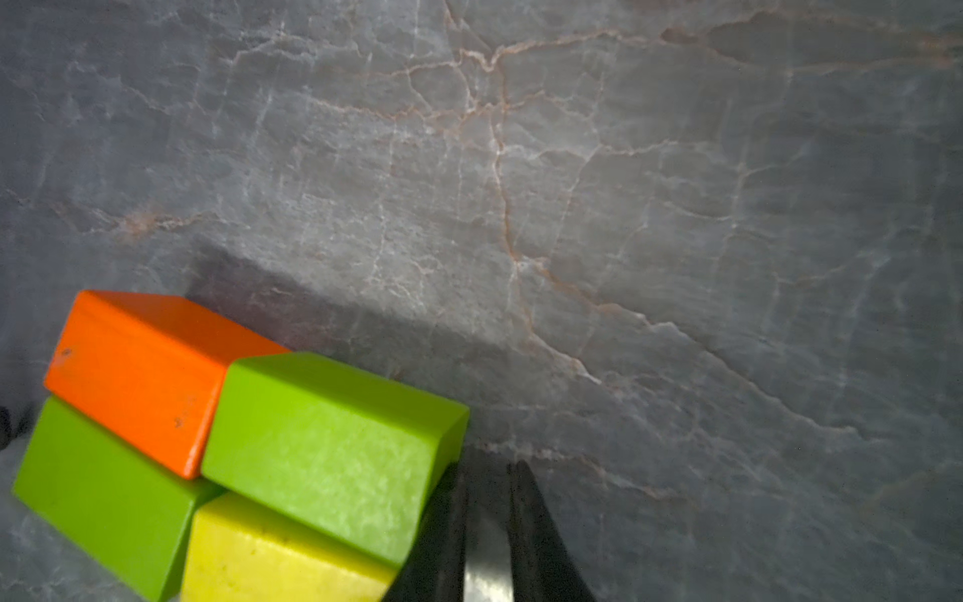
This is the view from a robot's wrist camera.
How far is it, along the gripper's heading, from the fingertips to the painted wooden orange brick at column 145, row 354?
1.2 centimeters
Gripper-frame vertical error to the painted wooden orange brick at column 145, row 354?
Up by 3.3 centimeters
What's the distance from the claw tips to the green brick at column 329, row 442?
4.4 centimeters
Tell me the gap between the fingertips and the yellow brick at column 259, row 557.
5.5 centimeters
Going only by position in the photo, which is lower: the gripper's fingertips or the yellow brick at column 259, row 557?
The yellow brick at column 259, row 557
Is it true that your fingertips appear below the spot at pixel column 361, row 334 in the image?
Yes
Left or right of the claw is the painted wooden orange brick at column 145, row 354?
Left
